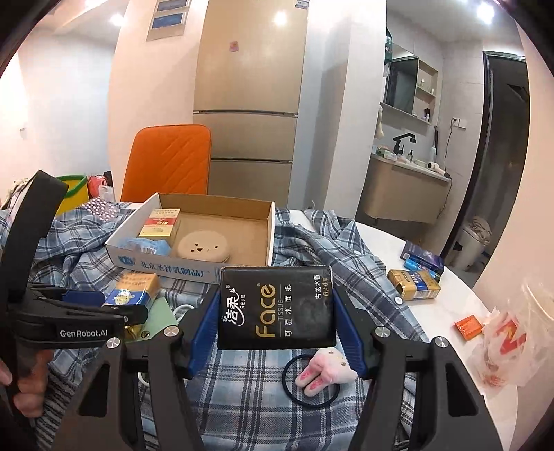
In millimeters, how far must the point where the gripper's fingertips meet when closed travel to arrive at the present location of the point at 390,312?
153

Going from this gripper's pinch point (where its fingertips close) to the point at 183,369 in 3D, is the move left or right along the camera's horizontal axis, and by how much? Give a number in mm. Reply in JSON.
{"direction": "left", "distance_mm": 33}

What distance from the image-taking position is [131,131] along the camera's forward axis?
4.039ft

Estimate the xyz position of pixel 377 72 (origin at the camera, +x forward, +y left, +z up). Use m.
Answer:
(0.859, -0.577, 0.927)

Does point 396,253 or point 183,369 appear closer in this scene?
point 183,369

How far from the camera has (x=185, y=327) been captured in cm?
7.5

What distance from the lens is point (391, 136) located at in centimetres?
145.9

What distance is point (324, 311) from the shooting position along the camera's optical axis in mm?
103

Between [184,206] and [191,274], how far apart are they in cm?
19.3

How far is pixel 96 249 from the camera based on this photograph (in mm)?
268

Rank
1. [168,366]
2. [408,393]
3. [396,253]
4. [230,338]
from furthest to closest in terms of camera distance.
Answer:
1. [396,253]
2. [408,393]
3. [230,338]
4. [168,366]

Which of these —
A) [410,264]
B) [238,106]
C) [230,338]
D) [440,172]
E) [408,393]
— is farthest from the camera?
[440,172]

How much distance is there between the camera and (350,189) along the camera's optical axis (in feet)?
4.036

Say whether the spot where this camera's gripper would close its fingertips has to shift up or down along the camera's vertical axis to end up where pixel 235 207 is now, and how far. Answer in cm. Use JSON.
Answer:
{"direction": "up", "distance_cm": 8.6}

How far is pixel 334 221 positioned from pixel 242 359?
1.041 ft

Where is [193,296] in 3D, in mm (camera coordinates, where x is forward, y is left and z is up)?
(236, 101, -75)

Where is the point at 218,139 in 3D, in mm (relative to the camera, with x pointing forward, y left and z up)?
(939, 285, 457)

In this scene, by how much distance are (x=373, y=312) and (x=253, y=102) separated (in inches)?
38.94

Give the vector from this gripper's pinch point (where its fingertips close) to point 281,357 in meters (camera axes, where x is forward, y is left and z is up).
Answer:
(0.053, -0.003, -0.083)

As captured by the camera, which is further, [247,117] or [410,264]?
[247,117]

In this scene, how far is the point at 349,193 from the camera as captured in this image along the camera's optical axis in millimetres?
1242

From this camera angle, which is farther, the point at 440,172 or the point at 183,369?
the point at 440,172

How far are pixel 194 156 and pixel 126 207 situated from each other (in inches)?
10.27

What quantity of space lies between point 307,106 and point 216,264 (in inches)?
58.79

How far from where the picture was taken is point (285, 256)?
12.77 inches

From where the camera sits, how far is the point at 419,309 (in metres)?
0.247

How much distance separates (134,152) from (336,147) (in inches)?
39.25
